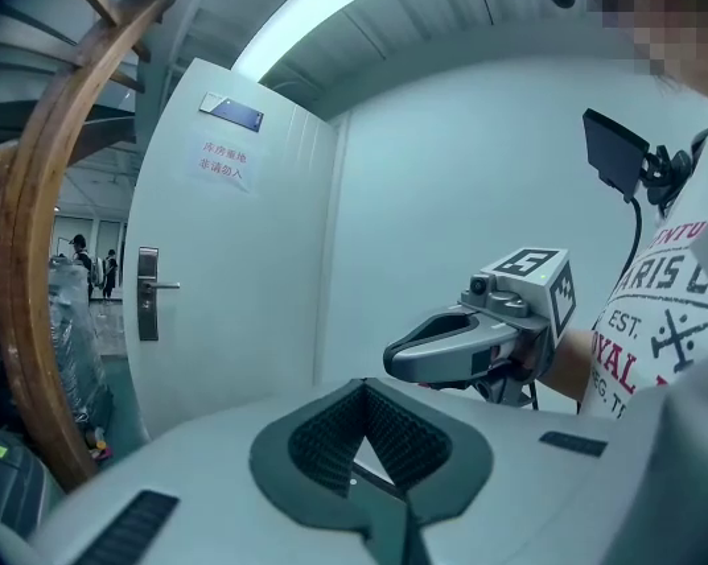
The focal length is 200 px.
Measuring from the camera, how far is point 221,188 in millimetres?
694

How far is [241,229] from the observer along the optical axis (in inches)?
30.61

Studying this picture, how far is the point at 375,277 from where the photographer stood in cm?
90.6

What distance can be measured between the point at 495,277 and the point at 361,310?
2.635 feet

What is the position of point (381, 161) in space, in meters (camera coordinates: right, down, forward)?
(0.129, -0.598, 0.893)

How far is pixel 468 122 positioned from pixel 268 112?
0.92 m

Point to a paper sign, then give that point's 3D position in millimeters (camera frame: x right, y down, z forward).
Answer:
(226, 164), at (-535, -493, 689)

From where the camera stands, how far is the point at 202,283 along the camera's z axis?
68.8 cm

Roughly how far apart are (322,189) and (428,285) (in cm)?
76.2

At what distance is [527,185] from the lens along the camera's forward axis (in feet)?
1.74

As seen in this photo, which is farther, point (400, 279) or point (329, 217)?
point (329, 217)

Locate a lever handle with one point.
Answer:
(167, 285)

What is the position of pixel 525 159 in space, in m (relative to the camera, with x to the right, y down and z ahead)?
(0.626, -0.462, 0.524)

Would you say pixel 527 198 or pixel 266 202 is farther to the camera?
pixel 266 202

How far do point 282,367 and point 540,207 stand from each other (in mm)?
1321

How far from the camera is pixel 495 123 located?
0.57 m

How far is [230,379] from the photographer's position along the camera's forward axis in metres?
0.78

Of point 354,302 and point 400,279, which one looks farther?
point 354,302

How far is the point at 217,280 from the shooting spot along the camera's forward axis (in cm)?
72.9
